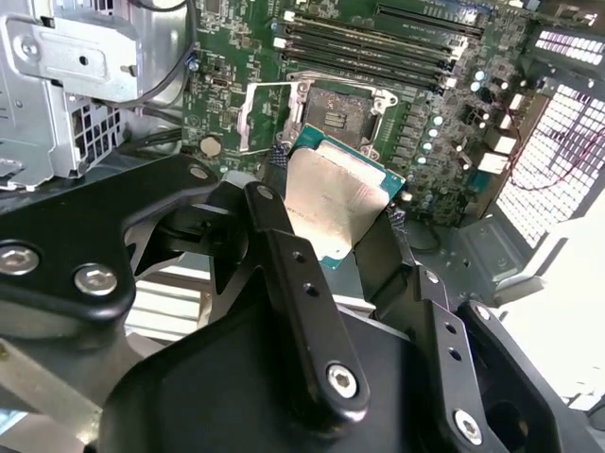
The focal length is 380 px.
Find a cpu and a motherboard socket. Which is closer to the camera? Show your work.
Cpu: pixel (333, 198), depth ≈ 14.5 cm
Motherboard socket: pixel (336, 117), depth ≈ 35.1 cm
Depths: 14.5 < 35.1
Closer to the camera: cpu
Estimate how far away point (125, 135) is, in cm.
38.2
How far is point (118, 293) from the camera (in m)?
0.064
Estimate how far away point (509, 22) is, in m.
0.304
